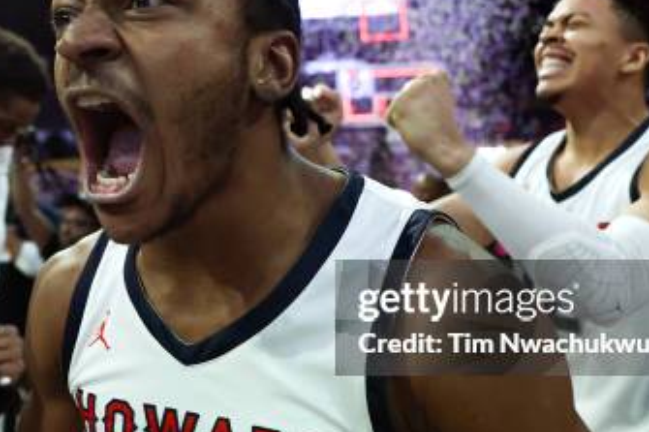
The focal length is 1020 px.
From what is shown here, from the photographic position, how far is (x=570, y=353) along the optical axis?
2.64m

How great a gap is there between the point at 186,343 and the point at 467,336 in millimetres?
408

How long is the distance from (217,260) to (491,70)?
19.3 meters

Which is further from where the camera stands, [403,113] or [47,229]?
[47,229]

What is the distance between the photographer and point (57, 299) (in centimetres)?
163

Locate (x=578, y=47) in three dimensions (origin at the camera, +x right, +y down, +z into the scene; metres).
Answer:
(0.68, -0.46, 2.82)

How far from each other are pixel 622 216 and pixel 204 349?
4.26 ft

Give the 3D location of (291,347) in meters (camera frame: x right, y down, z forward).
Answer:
(-0.05, 0.18, 1.41)

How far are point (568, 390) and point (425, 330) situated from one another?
206 mm

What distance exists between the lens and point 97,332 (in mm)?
1542

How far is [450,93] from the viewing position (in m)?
2.34

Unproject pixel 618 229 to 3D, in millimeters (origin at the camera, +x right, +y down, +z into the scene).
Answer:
(644, 29, 2319)

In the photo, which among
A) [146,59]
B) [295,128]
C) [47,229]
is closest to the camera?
[146,59]

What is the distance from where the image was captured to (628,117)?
2.79m

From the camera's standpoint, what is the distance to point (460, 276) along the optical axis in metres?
1.36

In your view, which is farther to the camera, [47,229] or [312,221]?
[47,229]

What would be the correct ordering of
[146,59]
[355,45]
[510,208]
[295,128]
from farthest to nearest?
[355,45]
[510,208]
[295,128]
[146,59]

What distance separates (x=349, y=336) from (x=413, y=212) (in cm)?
21

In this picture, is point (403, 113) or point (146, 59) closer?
point (146, 59)

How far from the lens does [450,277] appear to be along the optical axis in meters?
1.37

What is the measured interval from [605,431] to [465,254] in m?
1.32

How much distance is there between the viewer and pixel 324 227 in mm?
1476

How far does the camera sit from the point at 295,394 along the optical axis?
4.52ft
